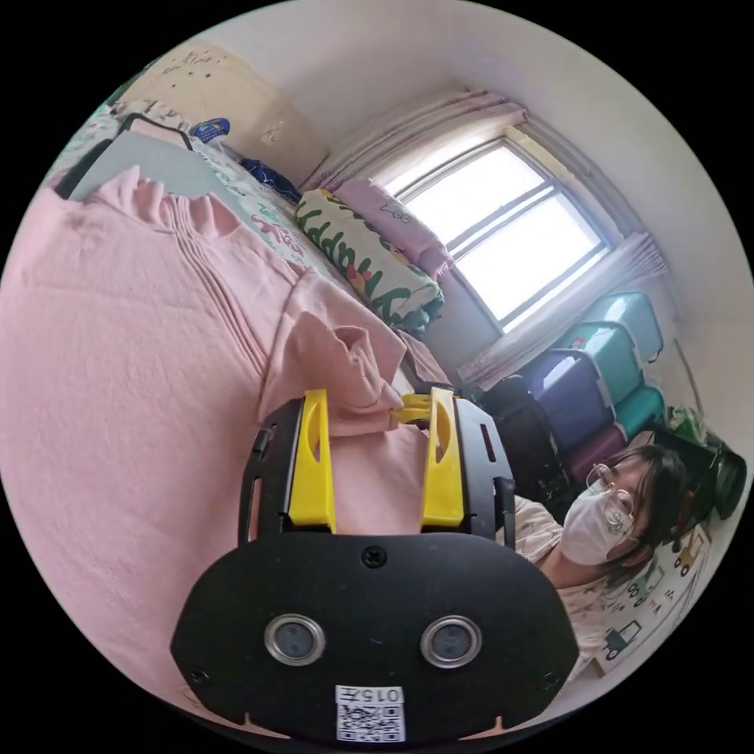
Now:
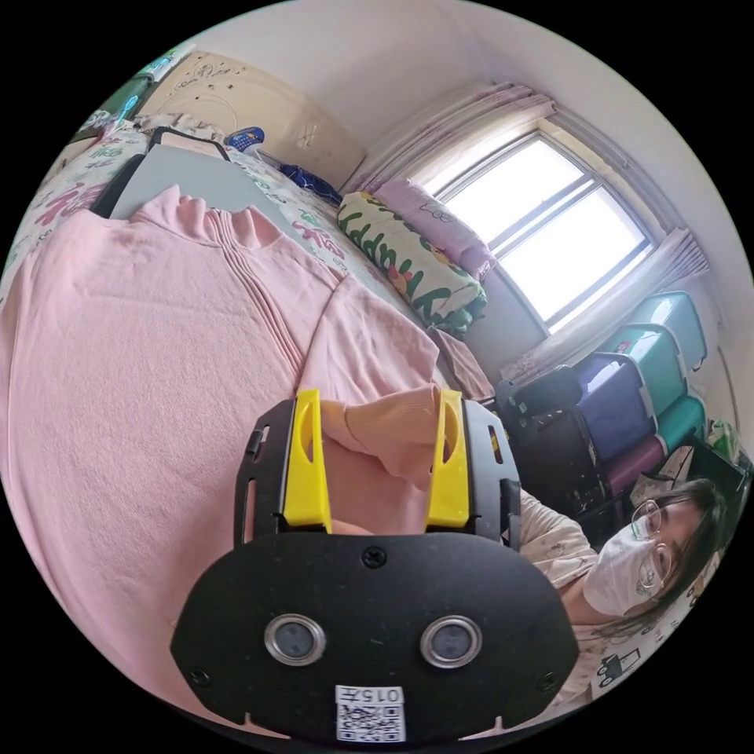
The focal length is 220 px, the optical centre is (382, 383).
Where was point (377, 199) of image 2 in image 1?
[337, 198]
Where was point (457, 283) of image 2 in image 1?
[416, 283]
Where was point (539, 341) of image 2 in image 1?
[494, 340]
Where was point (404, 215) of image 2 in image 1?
[365, 214]
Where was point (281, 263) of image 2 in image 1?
[239, 255]
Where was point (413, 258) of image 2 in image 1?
[372, 258]
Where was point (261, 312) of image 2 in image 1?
[218, 307]
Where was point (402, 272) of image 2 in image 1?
[361, 271]
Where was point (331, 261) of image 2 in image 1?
[290, 256]
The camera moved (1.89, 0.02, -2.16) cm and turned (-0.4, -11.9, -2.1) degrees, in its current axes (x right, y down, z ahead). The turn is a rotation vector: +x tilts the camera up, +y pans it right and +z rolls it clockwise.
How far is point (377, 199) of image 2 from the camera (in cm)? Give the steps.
In image 1: (337, 198)
Lens distortion: too large to triangulate
Depth ≈ 96.3 cm
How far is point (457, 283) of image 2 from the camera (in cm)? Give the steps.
In image 1: (416, 283)
Lens distortion: too large to triangulate
Depth ≈ 79.7 cm
